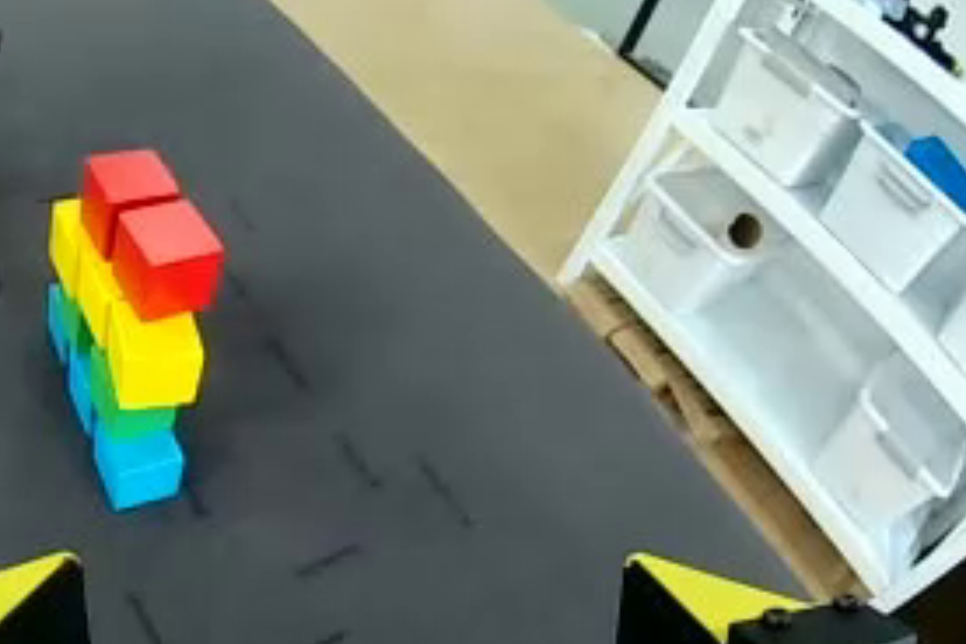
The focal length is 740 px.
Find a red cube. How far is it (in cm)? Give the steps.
Position in the image: (166, 246)
Edge pixels: (157, 203), (179, 313)
Apparent size = √((179 - 157)² + (313 - 203)²) = 112 px
Physical size ≈ 4.1 cm
Depth = focal length · physical size / apparent size = 740 · 4.1 / 112 = 27.1 cm
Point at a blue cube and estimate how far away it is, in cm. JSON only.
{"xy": [141, 470], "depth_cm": 29.0}
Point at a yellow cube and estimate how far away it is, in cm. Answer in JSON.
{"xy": [152, 351], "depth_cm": 26.4}
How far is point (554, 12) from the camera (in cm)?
348.8
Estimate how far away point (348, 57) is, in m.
2.360
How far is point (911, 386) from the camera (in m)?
1.332
